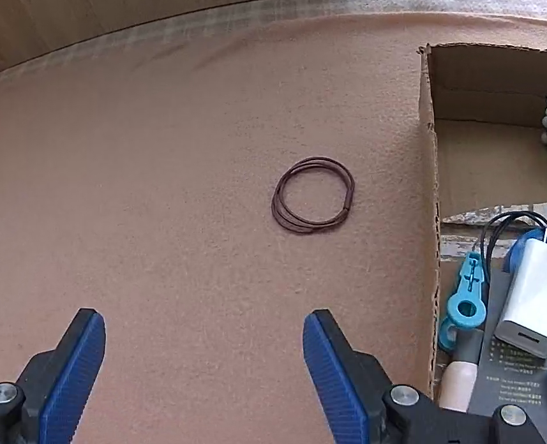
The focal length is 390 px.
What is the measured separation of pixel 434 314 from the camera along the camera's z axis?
14.0cm

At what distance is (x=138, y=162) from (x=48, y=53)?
0.947ft

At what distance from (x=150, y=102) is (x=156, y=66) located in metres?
0.050

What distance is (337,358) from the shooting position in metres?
0.092

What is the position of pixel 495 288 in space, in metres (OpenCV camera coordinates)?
(0.115, 0.033, 0.177)

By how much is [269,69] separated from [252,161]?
9.1 cm

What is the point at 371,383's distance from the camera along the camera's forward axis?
0.272ft

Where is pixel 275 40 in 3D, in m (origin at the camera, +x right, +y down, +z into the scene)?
(0.006, -0.157, 0.318)

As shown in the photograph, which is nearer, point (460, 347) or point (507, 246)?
point (460, 347)

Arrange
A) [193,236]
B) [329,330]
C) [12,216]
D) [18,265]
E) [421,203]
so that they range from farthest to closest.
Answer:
[12,216]
[18,265]
[193,236]
[421,203]
[329,330]

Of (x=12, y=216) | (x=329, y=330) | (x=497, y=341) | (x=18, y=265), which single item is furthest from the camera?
(x=12, y=216)

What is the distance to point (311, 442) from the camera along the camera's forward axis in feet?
0.600

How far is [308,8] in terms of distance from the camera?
0.335 m

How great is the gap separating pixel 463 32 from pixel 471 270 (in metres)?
0.213

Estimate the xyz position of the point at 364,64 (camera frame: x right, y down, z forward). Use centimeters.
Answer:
(7.4, -12.1, 28.5)

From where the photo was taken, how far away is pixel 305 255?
231 millimetres

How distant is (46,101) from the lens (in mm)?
370

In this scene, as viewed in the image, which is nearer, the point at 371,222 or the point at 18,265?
the point at 371,222

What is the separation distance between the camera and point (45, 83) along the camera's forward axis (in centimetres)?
38.8

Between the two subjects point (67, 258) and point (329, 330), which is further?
point (67, 258)

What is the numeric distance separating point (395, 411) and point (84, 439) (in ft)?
0.708

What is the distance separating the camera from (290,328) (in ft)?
0.700

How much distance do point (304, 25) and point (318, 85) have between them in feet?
0.237
